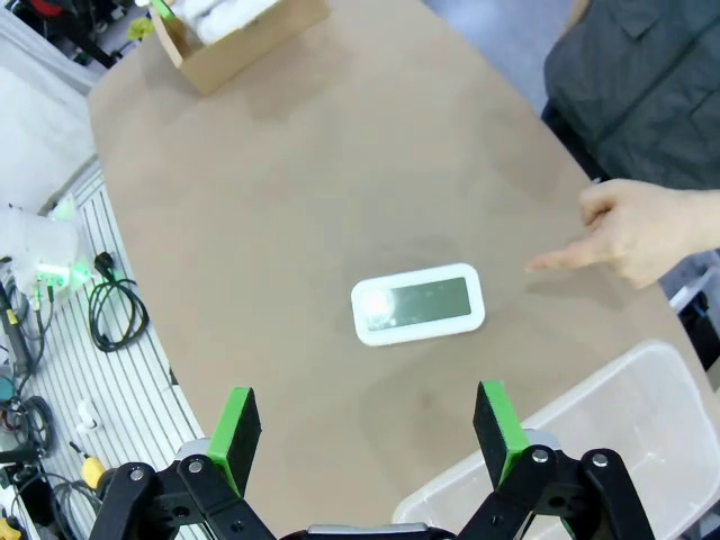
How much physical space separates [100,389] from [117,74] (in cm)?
63.9

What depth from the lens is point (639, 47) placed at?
0.356 metres

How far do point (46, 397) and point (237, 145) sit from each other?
750 millimetres

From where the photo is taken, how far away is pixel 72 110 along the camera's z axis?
1432 mm

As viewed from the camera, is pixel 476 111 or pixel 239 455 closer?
pixel 239 455

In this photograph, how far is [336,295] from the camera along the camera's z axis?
0.486m

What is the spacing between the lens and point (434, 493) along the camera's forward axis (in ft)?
1.093

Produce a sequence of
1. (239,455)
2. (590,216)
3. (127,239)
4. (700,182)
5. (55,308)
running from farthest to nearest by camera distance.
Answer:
1. (55,308)
2. (127,239)
3. (700,182)
4. (590,216)
5. (239,455)

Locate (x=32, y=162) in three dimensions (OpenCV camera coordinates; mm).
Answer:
(-1534, -542, 1412)

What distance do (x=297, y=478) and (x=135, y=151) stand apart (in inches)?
22.31

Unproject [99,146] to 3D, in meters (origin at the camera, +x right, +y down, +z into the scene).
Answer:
(-0.481, -0.243, 0.620)

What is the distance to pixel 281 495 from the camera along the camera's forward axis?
458 millimetres

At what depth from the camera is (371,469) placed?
444mm

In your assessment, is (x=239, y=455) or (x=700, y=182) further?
(x=700, y=182)

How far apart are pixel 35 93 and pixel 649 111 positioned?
6.468 feet

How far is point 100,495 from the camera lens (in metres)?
0.620

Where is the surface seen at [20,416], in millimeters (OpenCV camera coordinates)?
(-808, 329, 688)

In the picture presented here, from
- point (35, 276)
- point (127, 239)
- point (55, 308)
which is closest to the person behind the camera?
point (127, 239)

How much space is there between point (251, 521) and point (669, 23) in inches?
21.49

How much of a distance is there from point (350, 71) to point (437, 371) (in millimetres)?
424

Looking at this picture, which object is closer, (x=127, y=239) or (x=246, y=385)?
(x=246, y=385)

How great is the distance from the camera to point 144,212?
56.7cm

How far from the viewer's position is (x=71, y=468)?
679 millimetres
